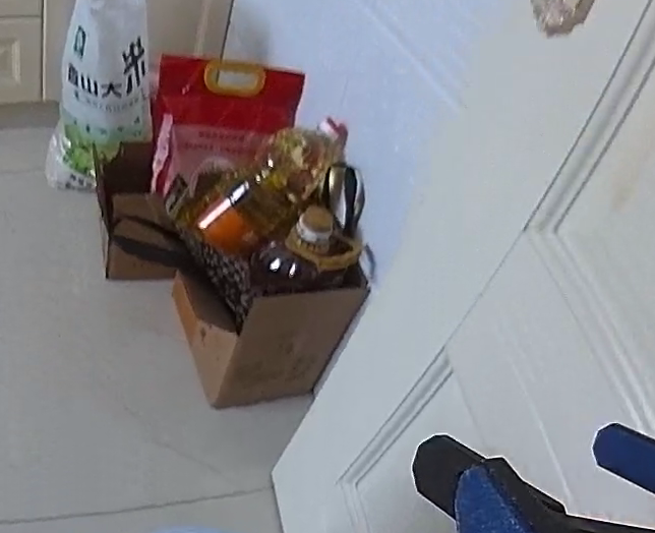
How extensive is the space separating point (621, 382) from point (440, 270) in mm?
227

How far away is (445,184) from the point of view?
1.859 ft

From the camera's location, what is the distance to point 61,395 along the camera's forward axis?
3.294 feet

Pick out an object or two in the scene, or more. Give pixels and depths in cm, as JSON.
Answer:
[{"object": "white door", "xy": [645, 176], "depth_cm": 36.5}]

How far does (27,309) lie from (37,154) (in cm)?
46.6

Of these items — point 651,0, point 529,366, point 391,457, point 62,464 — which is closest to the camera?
point 651,0

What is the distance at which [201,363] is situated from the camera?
3.595ft

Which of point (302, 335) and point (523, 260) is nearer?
point (523, 260)

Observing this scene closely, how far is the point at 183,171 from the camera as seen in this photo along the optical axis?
3.690 feet

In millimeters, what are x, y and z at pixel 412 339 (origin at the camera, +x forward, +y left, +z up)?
(628, -83, -69)

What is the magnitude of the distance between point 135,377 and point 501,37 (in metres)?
0.841

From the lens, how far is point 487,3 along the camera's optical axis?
26.68 inches

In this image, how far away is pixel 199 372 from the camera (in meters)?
1.115

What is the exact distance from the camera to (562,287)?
432 millimetres

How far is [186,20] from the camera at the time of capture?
1382 millimetres

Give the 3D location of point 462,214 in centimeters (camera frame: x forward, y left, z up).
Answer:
(54.7, -11.5, 4.4)

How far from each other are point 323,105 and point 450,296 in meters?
0.575

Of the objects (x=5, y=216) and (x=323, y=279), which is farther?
(x=5, y=216)
